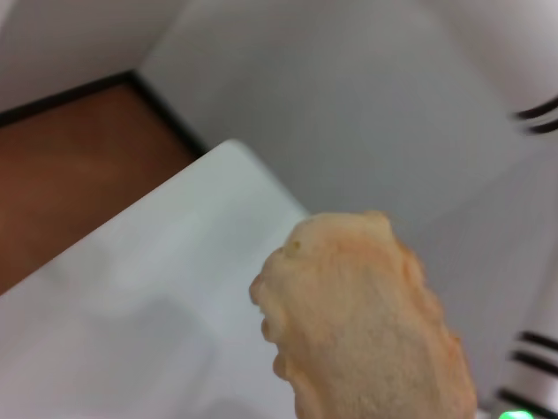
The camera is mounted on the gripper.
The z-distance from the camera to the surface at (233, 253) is 57.8 cm.
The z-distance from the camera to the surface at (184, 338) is 46.9 cm.
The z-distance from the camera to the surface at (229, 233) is 59.2 cm.
